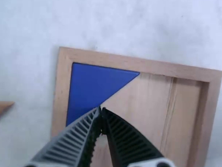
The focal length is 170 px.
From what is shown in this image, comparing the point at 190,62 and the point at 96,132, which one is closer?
the point at 96,132

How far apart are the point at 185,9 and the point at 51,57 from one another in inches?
4.30

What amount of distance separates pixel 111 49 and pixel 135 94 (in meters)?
0.04

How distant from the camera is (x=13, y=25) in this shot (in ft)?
0.40

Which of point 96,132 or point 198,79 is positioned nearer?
point 96,132

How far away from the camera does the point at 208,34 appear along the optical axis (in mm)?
132

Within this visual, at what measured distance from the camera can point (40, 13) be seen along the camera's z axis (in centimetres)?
12.2

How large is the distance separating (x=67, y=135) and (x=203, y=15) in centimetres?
13.3

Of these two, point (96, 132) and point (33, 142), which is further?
point (33, 142)

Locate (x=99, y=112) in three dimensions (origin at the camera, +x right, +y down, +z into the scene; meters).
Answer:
(-0.009, 0.021, 0.121)

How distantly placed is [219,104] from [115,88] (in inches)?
3.54

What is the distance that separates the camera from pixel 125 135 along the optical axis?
96 millimetres

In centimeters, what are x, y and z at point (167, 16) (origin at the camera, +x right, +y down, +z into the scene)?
(4.3, -5.1, 12.8)

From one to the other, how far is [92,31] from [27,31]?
0.05m

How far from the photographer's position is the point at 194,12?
13.0cm

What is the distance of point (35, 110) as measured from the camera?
12.8 cm

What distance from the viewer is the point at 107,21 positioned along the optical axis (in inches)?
4.92

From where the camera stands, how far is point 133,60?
0.13 meters

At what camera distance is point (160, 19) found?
12.8 centimetres

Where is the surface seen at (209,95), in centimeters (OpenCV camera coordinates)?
(8.0, 0.9, 13.5)

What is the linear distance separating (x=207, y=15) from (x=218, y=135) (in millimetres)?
102
